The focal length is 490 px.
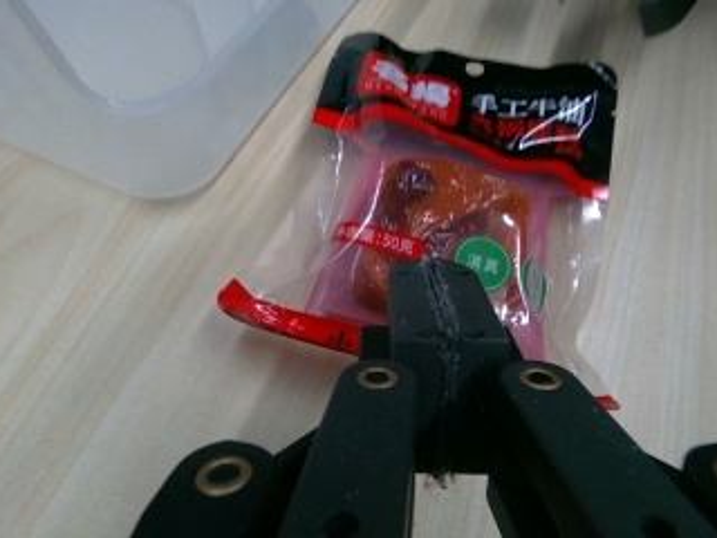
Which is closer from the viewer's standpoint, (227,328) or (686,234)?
(227,328)

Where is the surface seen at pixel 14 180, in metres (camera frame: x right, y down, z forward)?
(-0.120, -0.031, 0.176)

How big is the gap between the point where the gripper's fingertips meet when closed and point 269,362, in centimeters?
6.0

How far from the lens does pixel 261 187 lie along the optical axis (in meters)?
0.182

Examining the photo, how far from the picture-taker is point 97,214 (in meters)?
0.171

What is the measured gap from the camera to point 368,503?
0.157 feet

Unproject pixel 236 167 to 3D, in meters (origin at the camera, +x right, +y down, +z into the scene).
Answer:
(-0.046, -0.038, 0.186)

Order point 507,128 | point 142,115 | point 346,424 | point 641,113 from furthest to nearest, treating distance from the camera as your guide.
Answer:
point 641,113, point 507,128, point 142,115, point 346,424

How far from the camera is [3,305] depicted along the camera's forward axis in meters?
0.153

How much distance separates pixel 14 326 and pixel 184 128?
7.8cm

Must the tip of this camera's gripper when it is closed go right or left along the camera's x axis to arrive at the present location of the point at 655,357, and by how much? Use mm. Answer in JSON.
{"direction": "right", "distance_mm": 83}

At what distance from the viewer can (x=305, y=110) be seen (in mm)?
203

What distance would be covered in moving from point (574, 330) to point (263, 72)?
0.139 metres

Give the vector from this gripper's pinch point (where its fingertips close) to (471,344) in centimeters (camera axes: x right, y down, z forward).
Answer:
(0.1, 0.4, -4.0)

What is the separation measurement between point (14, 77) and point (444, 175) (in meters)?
0.122

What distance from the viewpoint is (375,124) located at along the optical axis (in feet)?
0.571

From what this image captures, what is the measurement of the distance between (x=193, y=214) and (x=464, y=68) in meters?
0.112

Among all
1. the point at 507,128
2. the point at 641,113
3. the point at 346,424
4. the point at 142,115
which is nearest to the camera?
the point at 346,424

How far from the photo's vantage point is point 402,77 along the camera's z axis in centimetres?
18.0

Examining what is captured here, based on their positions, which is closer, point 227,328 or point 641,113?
point 227,328

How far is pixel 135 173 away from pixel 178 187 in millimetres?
14

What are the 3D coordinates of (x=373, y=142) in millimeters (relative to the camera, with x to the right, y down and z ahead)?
(5, -45, 172)

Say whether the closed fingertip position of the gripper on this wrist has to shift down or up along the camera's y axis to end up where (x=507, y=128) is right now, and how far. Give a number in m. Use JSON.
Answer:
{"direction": "up", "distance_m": 0.058}

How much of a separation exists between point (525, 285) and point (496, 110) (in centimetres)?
6.8

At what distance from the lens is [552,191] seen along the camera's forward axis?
16.9cm

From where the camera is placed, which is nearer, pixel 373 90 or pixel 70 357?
pixel 70 357

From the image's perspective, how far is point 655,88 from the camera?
0.224 meters
